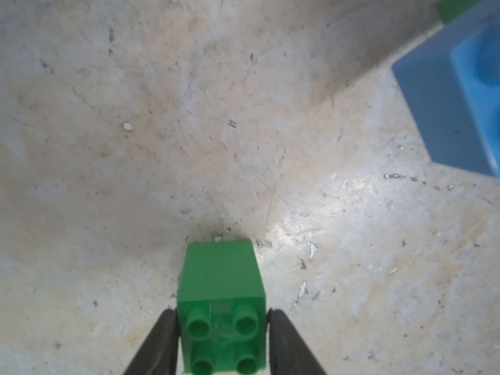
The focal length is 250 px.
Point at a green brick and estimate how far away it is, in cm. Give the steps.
Position in the image: (220, 291)
Edges: (177, 311), (265, 306)
Size in the image = √((265 − 177)² + (311 − 306)²) = 88 px
True size ≈ 3.0 cm
Depth = focal length × true size ÷ size in the image = 250 × 3.0 ÷ 88 = 8.5 cm
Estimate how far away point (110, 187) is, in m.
0.113
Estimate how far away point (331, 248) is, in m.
0.122
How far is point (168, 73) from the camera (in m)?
0.101
